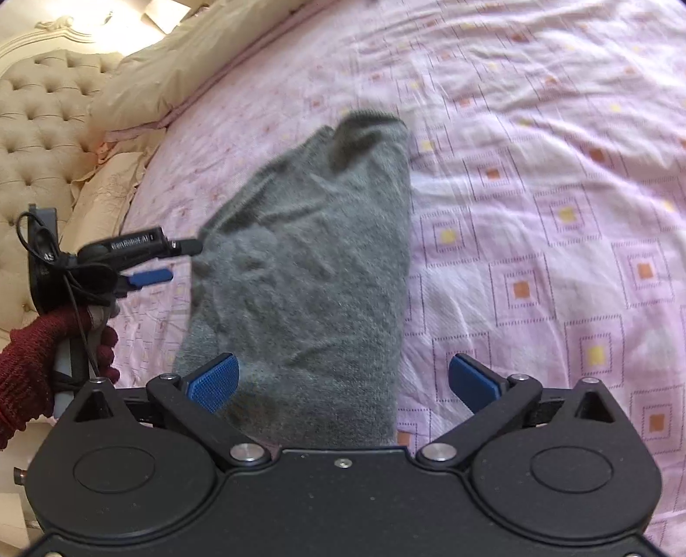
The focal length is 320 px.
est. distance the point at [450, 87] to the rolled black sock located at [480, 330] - can't see any rolled black sock
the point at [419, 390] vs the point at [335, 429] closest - the point at [335, 429]
